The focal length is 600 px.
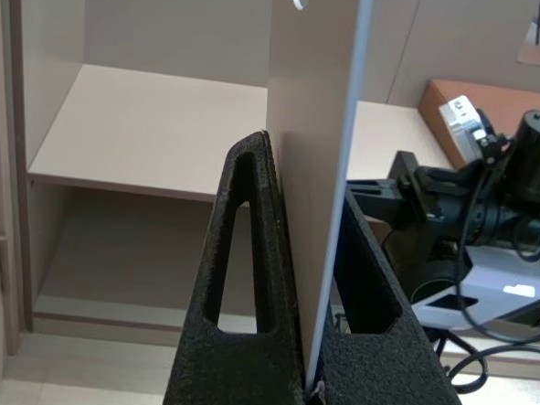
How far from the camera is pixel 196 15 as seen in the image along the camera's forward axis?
49.33 inches

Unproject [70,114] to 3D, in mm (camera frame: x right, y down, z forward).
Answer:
(-404, -177, 1164)

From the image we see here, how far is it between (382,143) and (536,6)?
0.47m

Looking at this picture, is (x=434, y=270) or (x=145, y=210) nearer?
(x=434, y=270)

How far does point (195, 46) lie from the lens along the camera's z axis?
1.29m

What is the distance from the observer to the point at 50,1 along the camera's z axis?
955 millimetres

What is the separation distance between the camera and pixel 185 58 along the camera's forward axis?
131.2 centimetres

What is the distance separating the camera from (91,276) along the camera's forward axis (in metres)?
1.32

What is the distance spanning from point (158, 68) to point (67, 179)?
16.02 inches

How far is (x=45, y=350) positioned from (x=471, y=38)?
1176mm

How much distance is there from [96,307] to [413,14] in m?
0.96

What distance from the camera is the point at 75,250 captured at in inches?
53.59

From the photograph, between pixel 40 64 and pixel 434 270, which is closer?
pixel 434 270

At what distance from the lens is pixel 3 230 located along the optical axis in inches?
39.09

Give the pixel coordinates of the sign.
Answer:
(317, 69)

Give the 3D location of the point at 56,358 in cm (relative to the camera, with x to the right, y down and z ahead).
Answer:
(-43.7, 31.7, 118.9)

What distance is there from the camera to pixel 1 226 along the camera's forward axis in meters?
0.99

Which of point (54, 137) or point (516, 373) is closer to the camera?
point (54, 137)
